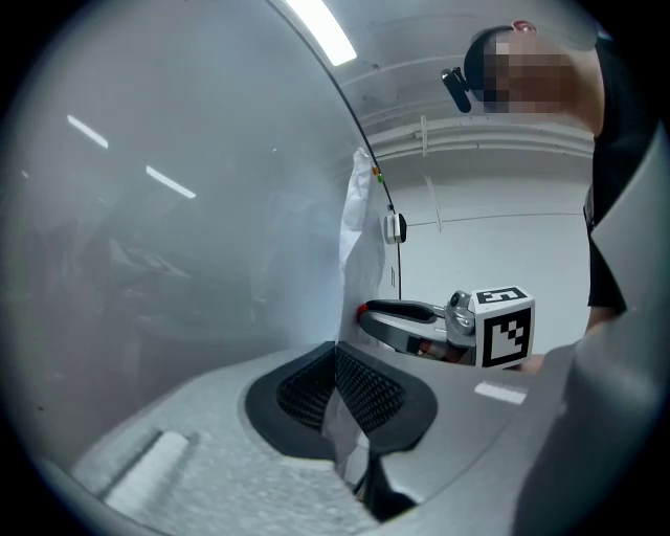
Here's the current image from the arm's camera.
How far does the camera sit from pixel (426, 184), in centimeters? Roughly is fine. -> Roughly 150 centimeters.
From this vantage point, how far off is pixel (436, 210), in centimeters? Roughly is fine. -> Roughly 136 centimeters.
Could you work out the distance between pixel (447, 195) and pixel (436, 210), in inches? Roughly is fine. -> Roughly 10 inches.
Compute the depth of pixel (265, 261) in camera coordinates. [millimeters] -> Roughly 100 millimeters.
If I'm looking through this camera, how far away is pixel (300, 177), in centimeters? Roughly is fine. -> Roughly 14 centimeters.
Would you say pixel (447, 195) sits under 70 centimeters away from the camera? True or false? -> False.
